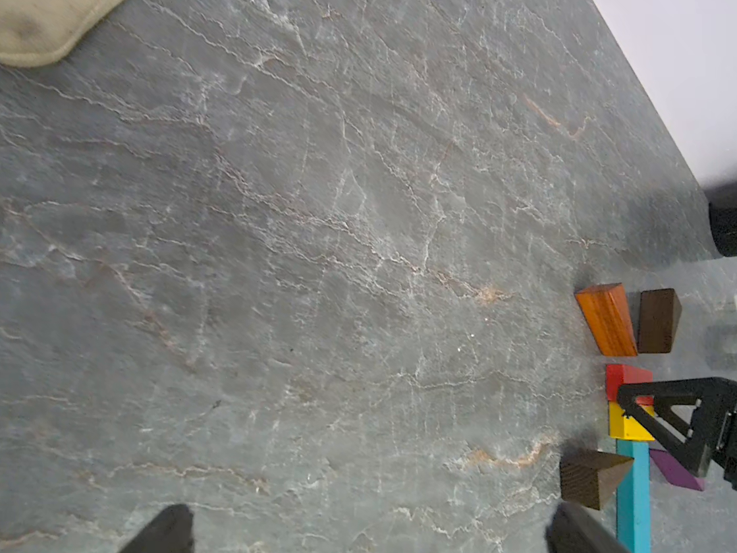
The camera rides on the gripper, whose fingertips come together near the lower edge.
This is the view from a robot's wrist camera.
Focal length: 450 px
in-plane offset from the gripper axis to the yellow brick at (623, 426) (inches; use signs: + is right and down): (8.7, 7.4)
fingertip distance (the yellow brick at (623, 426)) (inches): 14.4
